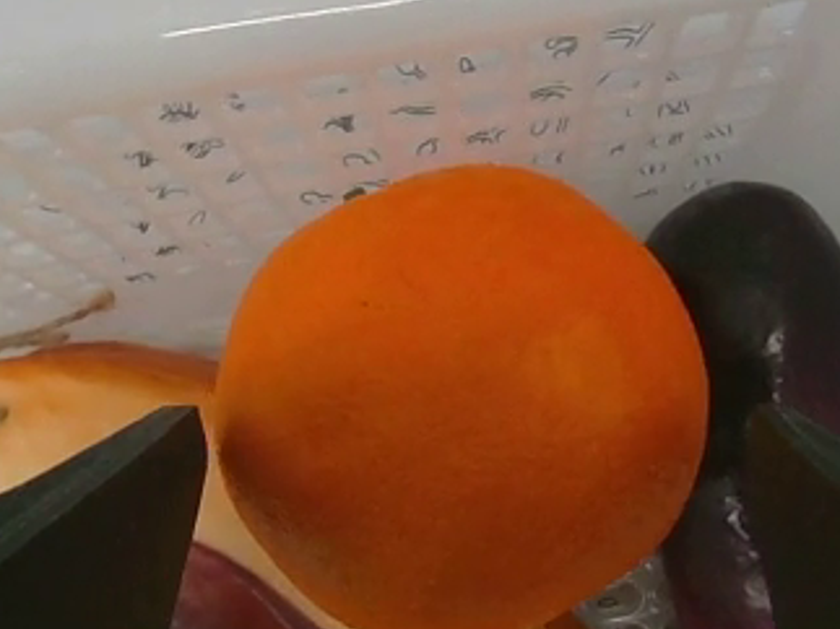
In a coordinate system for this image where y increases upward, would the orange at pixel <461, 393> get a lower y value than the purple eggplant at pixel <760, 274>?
yes
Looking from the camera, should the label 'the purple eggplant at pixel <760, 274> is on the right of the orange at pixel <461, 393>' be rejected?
no
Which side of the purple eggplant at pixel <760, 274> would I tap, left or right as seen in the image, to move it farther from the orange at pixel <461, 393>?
left
